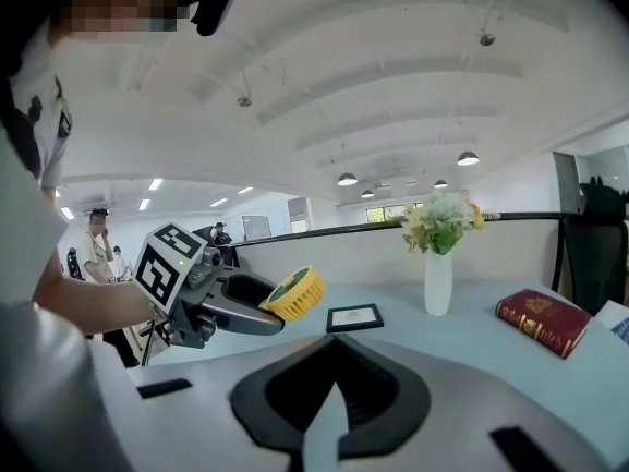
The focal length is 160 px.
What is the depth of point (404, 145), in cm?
395.3
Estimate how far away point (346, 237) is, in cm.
72.6
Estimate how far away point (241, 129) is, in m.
2.690
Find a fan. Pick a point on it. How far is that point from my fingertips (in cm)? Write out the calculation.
Where the fingertips would meet: at (325, 333), depth: about 10.7 cm
Fan: at (292, 292), depth: about 17.6 cm
Forward = object depth - fingertip depth = 17.6 - 10.7 = 6.9 cm
Right of the fingertips: about -4.1 cm
Down from the fingertips: about -1.2 cm
Distance = sqrt(forward^2 + right^2 + down^2) = sqrt(6.9^2 + (-4.1)^2 + (-1.2)^2) = 8.1 cm
